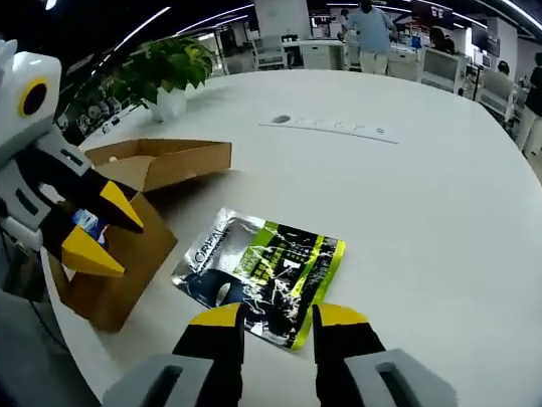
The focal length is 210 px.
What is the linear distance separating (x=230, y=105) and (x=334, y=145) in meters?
0.393

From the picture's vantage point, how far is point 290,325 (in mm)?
163

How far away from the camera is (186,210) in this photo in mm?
294

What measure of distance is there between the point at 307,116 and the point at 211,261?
14.57 inches

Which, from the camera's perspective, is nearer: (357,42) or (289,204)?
(289,204)

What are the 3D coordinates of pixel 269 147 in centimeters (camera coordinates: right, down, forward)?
(-0.2, -10.0, 36.9)

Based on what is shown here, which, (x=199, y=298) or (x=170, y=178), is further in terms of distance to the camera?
(x=170, y=178)

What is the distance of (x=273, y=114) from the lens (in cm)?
47.9

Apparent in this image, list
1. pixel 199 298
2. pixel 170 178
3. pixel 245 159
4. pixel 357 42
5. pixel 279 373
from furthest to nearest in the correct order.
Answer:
1. pixel 357 42
2. pixel 245 159
3. pixel 170 178
4. pixel 199 298
5. pixel 279 373

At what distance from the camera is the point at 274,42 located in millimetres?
2523

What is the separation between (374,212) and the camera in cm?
23.4

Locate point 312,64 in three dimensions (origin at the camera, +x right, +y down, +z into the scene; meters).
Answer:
(0.564, -1.980, 2.507)

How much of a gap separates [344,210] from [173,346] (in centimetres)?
24.6

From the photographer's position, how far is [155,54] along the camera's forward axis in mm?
452

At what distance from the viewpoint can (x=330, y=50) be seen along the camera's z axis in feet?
7.448

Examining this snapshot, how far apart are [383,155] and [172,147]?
1.246ft

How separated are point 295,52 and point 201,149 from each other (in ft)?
11.163

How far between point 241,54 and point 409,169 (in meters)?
5.455

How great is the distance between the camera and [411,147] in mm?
313

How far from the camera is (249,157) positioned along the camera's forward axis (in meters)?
0.359

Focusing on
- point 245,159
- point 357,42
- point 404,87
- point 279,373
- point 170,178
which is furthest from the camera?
point 357,42

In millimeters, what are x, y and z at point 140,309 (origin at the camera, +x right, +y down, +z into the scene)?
(-157, 123, 194)

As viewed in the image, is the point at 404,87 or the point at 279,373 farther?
the point at 404,87
